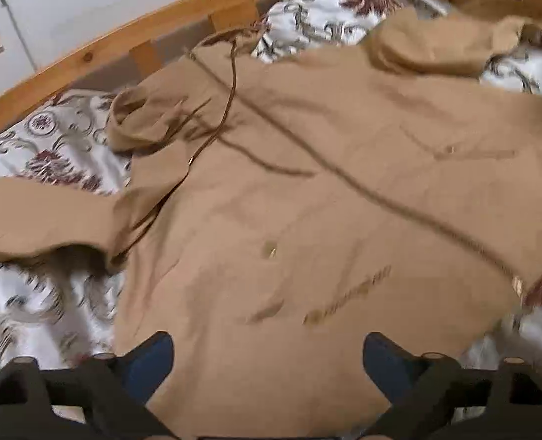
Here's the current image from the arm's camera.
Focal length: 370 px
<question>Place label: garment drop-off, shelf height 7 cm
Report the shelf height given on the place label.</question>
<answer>The shelf height on the label is 7 cm.</answer>
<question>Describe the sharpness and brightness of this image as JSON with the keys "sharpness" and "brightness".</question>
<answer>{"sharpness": "slightly blurry", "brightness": "well lit"}</answer>
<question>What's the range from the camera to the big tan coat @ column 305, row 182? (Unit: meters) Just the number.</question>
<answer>0.42</answer>
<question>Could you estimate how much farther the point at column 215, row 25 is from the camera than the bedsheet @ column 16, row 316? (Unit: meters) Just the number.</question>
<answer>0.47</answer>
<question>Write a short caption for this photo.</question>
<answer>Tan garment spread on a bed</answer>
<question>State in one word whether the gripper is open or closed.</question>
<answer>Open</answer>
